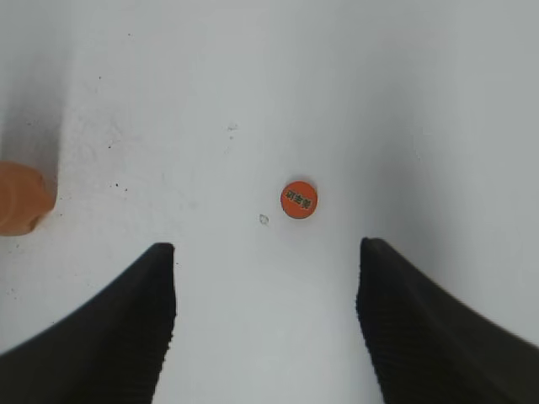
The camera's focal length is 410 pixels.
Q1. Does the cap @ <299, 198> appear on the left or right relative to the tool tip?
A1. right

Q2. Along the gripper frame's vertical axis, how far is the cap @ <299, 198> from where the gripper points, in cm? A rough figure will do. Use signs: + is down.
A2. 6

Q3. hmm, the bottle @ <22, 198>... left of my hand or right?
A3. left

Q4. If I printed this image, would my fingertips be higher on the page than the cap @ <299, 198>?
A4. no

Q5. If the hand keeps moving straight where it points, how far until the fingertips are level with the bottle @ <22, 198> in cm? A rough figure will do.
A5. 20

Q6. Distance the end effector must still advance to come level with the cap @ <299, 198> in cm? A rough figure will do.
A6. 18

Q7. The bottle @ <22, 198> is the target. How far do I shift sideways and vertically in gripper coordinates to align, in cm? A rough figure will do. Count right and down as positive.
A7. [-19, 7]

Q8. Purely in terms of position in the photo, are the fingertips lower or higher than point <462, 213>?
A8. lower

